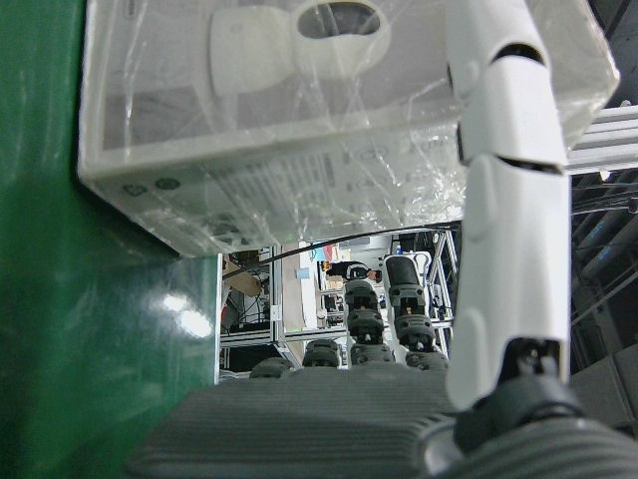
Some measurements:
**Question:** Is pixel (x=337, y=169) more in the foreground than pixel (x=341, y=423)?
A. No
B. Yes
**Answer:** A. No

**Question:** Find the distance between pixel (x=519, y=73) and the camera.
A. 7.8 cm
B. 15.2 cm
**Answer:** A. 7.8 cm

**Question:** Hey, which is nearer the camera, pixel (x=451, y=117) or pixel (x=213, y=194)?
A. pixel (x=213, y=194)
B. pixel (x=451, y=117)
**Answer:** B. pixel (x=451, y=117)

**Question:** Between pixel (x=393, y=280) and pixel (x=84, y=209), which is nearer the lens?
A. pixel (x=393, y=280)
B. pixel (x=84, y=209)
**Answer:** B. pixel (x=84, y=209)

